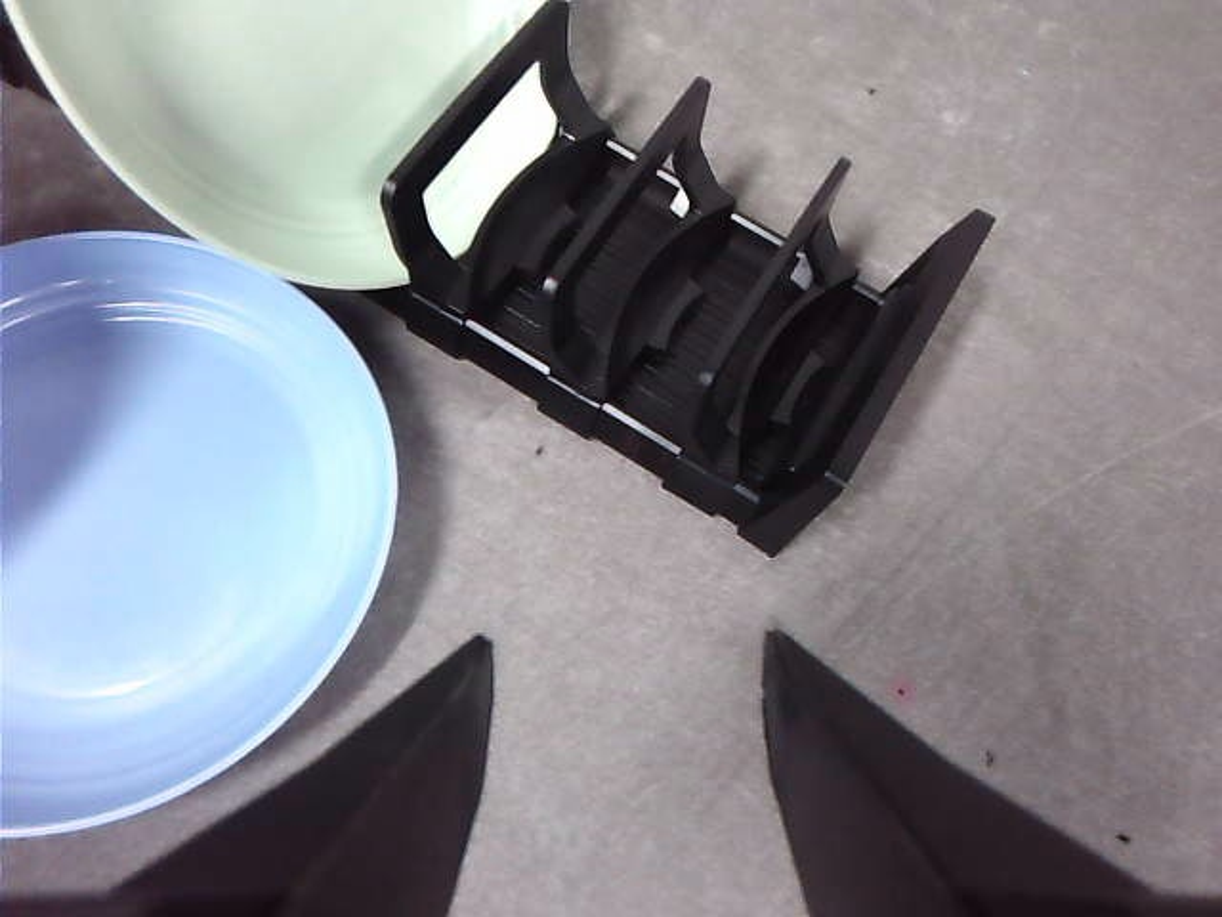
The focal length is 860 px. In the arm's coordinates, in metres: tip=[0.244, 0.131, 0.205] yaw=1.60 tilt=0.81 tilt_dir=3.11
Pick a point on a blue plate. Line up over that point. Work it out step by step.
Blue plate: pixel (153, 516)
Going straight down, the gripper lands at: (591, 776)
Offset right in the picture ~ -0.153 m
Offset up in the picture ~ 0.081 m
Picture right, in the arm's axes = (cos(yaw), sin(yaw)) = (cos(1.60), sin(1.60)) = (-0.029, 1.000)
Picture up, in the arm's axes = (-sin(yaw), cos(yaw)) = (-1.000, -0.029)
Move = offset right * picture right + offset up * picture up = -0.153 * (-0.029, 1.000) + 0.081 * (-1.000, -0.029) = (-0.077, -0.155) m
Goal = tip + move = (0.244, 0.131) + (-0.077, -0.155) = (0.167, -0.024) m
Length of the move = sqrt((-0.077)**2 + (-0.155)**2) = 0.173 m
Lined up before moving (within 0.02 m)? 0.173 >= 0.02, so no
